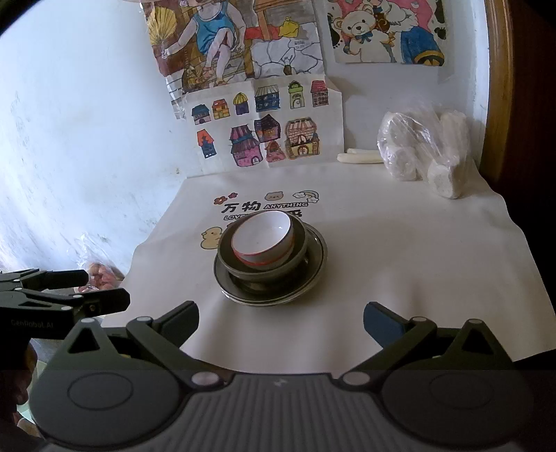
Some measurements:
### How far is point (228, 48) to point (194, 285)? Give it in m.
They're about 0.501m apart.

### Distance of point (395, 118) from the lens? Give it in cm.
Close to 43.6cm.

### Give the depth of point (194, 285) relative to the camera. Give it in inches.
Somewhere near 16.1in.

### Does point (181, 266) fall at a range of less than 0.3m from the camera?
no

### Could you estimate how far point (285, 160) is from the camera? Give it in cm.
The depth is 63.9cm.

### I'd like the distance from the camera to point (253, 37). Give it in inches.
I'd estimate 17.0in.

